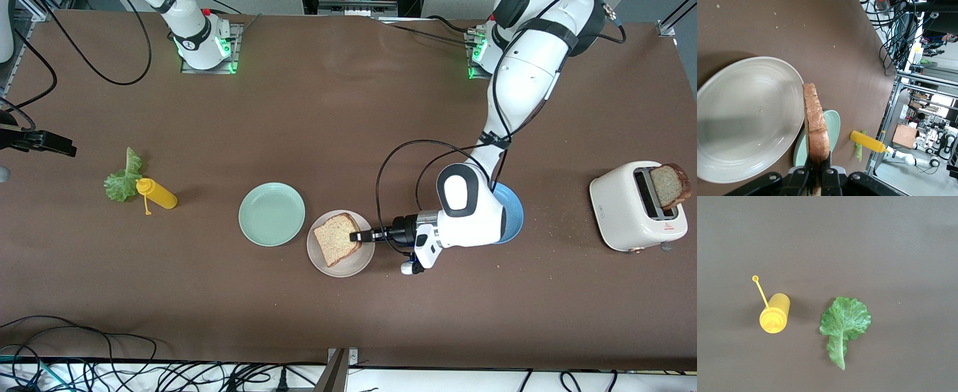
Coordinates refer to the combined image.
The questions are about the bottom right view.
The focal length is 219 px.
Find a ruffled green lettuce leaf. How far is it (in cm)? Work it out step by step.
Position in the image: (844, 324)
Edges: (828, 351), (857, 299)
Size in pixels = √((857 − 828)² + (351 − 299)²) = 60 px
Real size ≈ 14.2 cm
Distance = focal length × real size / size in pixels = 219 × 14.2 / 60 = 51.8 cm
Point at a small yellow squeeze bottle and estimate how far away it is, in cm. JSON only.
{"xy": [774, 313], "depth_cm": 36.9}
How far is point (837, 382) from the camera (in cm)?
58.5
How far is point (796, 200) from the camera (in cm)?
45.2
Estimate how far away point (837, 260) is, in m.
0.493
